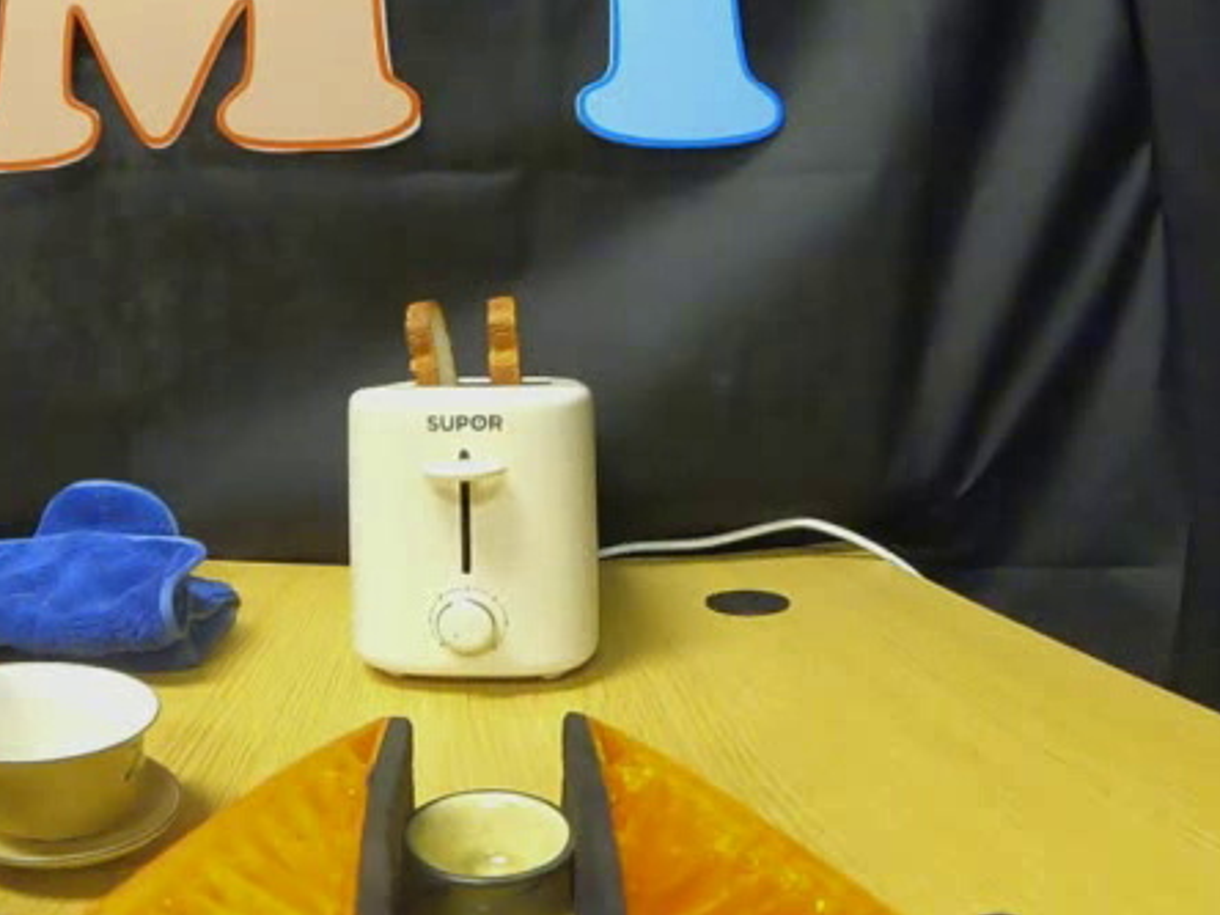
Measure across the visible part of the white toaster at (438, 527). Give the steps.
Actual size ≈ 12.2 cm
Edge pixels: (350, 527), (594, 527)
Apparent size = 594 − 350 = 244 px
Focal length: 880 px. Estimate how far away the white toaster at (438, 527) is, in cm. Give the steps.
Depth = focal length × actual size ÷ apparent size = 880 × 12.2 ÷ 244 = 44.0 cm
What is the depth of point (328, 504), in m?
0.689
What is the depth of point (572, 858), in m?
0.104
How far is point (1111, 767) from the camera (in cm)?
23.7
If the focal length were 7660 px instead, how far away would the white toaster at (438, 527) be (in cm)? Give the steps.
Depth = focal length × actual size ÷ apparent size = 7660 × 12.2 ÷ 244 = 383.0 cm
